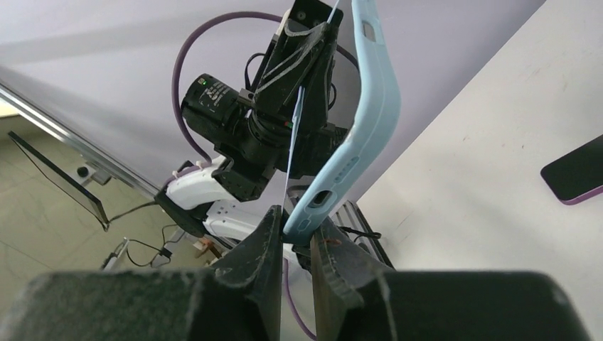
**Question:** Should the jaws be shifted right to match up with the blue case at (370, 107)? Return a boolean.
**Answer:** True

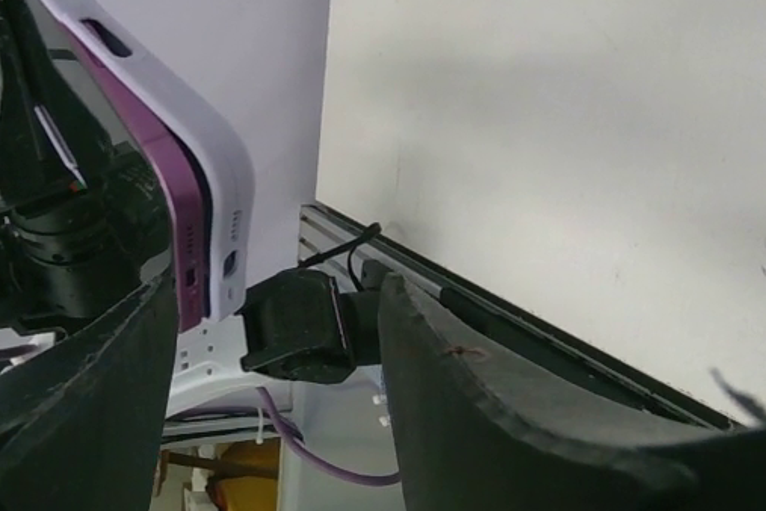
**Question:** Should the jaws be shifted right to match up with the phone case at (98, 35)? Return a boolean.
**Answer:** False

